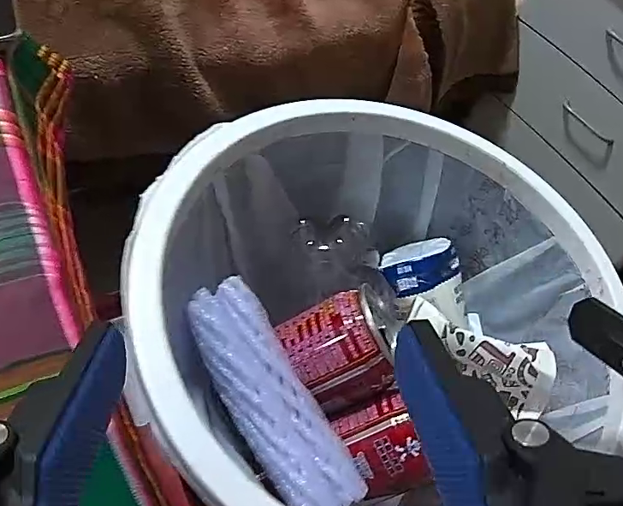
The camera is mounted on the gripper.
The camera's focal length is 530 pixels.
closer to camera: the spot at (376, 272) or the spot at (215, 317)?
spot at (215, 317)
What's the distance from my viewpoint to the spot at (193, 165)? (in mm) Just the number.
222
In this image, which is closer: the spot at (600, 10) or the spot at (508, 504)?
spot at (508, 504)
